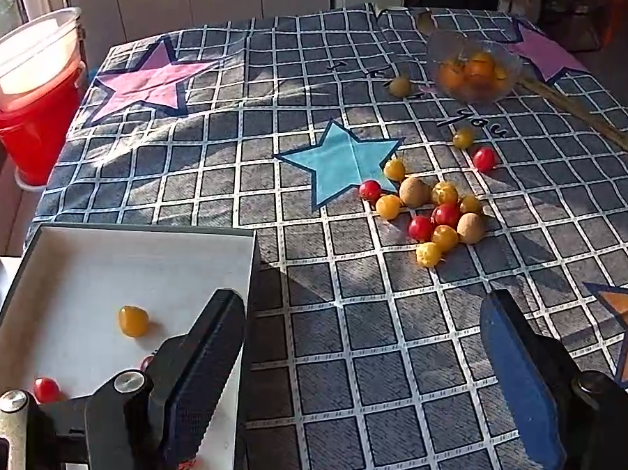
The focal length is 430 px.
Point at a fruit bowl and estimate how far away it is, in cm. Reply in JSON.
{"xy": [471, 71], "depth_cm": 49.4}
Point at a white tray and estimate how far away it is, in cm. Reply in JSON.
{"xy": [57, 325], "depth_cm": 27.0}
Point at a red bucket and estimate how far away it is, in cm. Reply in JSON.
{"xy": [34, 134], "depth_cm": 94.2}
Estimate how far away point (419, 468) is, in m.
0.224
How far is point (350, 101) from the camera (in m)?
0.510
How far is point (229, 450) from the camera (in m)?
0.223
